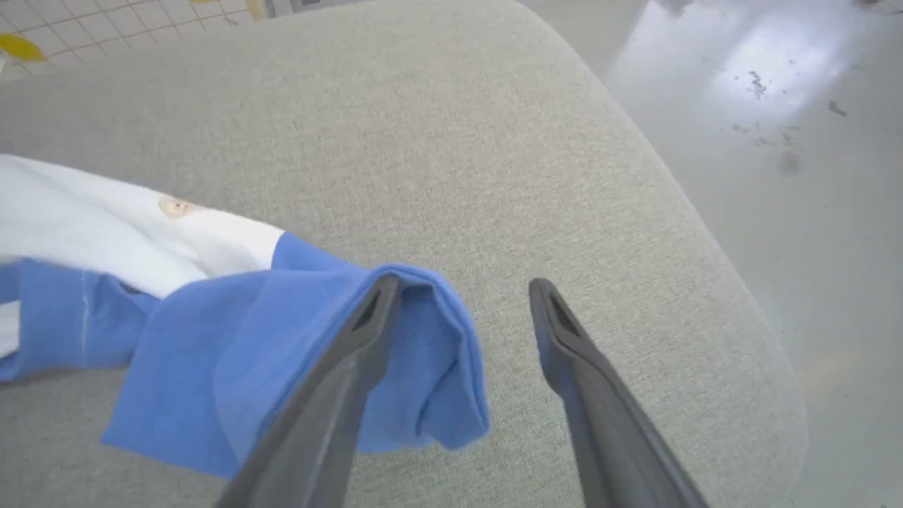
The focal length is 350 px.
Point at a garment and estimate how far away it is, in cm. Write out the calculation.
Location: (214, 307)
Edge pixels: (193, 468), (263, 224)
Size in pixels = √((263 - 193)² + (468 - 224)²) = 254 px
True size ≈ 11.5 cm
Distance = focal length × true size / size in pixels = 350 × 11.5 / 254 = 15.8 cm
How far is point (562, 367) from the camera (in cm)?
8.2
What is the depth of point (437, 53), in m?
0.295
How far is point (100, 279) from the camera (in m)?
0.154
